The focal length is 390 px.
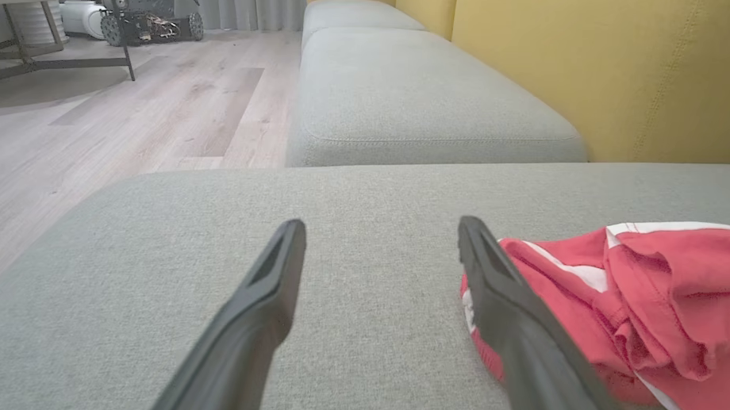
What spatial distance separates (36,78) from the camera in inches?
81.16

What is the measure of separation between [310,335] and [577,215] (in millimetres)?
291

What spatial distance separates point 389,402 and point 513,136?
22.92 inches

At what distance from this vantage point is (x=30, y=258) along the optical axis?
0.350 meters

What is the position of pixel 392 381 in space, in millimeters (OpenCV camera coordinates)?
(17, 108, 238)

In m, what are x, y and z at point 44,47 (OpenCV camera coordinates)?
(-2.144, -1.056, 2.548)

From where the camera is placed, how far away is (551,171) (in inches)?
19.11

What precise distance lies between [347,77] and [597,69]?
52.4cm

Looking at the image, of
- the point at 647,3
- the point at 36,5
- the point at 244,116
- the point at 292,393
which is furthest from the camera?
the point at 36,5

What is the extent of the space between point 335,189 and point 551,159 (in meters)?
0.473

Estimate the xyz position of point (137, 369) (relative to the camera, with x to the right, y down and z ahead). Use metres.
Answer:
(-0.142, 0.103, 0.245)

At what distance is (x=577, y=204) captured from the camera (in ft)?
1.331

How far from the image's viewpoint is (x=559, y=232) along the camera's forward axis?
357mm

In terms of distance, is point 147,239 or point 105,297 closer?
point 105,297

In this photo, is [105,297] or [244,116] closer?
[105,297]

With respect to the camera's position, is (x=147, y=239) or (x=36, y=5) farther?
(x=36, y=5)

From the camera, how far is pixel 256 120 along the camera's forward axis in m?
1.640

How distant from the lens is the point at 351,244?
34.3cm

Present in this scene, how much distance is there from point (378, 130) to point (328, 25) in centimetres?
121.9

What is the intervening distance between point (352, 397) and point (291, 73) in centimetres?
227.8

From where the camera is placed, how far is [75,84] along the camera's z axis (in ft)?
6.474

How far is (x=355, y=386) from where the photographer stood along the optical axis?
23.6cm

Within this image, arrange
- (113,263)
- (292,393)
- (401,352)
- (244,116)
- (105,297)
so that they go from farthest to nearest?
(244,116)
(113,263)
(105,297)
(401,352)
(292,393)
